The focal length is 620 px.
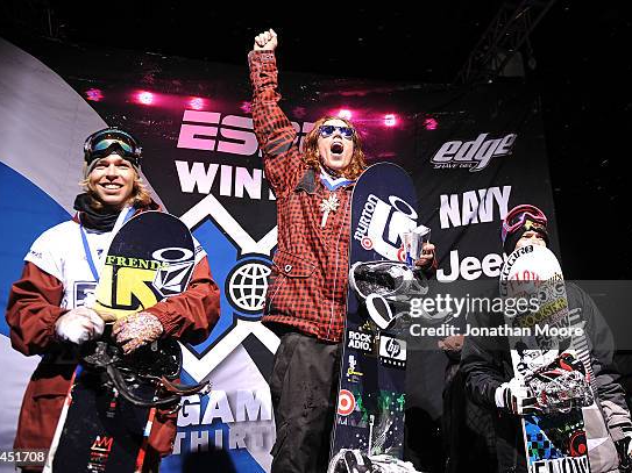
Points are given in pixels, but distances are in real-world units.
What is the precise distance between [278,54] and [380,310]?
9.36 ft

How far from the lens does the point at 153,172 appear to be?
3.91 m

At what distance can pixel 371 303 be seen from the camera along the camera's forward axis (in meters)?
2.62

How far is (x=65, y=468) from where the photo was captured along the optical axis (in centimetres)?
235

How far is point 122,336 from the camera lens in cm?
252

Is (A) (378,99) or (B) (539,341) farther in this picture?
(A) (378,99)

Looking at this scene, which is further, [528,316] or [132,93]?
[132,93]

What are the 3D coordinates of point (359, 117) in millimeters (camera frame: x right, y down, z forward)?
(299, -825, 4306)

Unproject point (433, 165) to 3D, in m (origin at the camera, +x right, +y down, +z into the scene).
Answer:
(0.81, -0.49, 4.25)

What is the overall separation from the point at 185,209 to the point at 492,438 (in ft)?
7.55

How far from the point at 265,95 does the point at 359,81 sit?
4.76ft

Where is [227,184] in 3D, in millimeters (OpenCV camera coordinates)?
(-568, -337, 4010)

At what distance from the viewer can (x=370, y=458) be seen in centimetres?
252

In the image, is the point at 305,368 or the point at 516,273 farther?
the point at 516,273

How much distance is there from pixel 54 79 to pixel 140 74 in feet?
1.70

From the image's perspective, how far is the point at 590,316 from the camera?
11.3 ft

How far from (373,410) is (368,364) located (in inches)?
7.6

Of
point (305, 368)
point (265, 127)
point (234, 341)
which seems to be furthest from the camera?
point (234, 341)

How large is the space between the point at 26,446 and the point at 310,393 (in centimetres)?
122

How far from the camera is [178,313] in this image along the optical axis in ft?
8.79

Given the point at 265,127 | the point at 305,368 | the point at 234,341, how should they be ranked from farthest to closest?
1. the point at 234,341
2. the point at 265,127
3. the point at 305,368

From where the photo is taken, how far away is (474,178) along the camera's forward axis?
4228 mm

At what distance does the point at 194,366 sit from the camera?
3.66 meters
